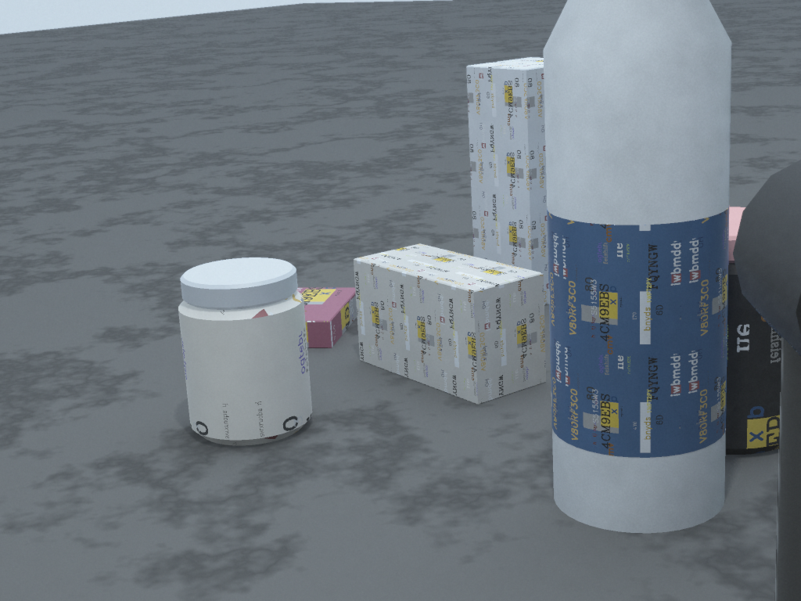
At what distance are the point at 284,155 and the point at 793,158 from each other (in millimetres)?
705

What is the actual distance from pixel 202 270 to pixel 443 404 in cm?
17.5

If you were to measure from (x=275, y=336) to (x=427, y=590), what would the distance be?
0.22 meters

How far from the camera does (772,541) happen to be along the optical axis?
0.61 metres

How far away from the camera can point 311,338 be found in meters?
0.95

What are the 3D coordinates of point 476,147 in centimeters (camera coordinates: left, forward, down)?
(-6.1, 102.9, -12.3)

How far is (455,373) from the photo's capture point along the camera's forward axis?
0.83 m

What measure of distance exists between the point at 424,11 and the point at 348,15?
12.84 inches

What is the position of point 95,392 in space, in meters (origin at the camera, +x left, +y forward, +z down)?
(0.209, 0.880, 0.063)

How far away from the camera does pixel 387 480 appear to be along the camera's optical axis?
0.71 metres

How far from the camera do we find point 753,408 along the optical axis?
27.67 inches

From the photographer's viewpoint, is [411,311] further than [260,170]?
No

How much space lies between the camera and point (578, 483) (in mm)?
641

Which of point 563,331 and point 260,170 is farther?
point 260,170

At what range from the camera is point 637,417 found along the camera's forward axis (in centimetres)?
61.4

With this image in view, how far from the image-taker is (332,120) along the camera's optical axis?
218.6cm

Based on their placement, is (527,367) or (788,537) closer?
(788,537)

